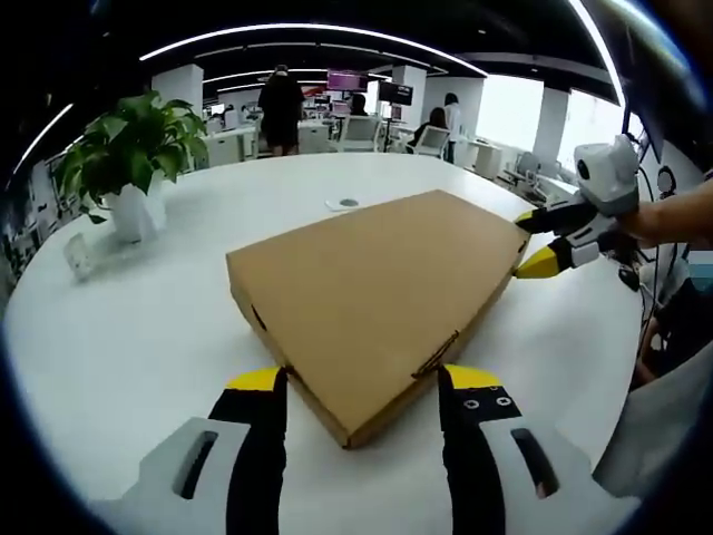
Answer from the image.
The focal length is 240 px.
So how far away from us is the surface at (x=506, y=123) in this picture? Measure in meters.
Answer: About 3.85 m
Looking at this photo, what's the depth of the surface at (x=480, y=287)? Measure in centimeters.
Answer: About 15 cm
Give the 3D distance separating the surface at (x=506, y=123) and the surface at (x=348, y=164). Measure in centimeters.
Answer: About 528 cm
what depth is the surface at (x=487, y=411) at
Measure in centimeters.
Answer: About 7 cm
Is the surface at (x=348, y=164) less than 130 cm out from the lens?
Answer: Yes
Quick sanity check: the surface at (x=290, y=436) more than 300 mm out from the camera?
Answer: No
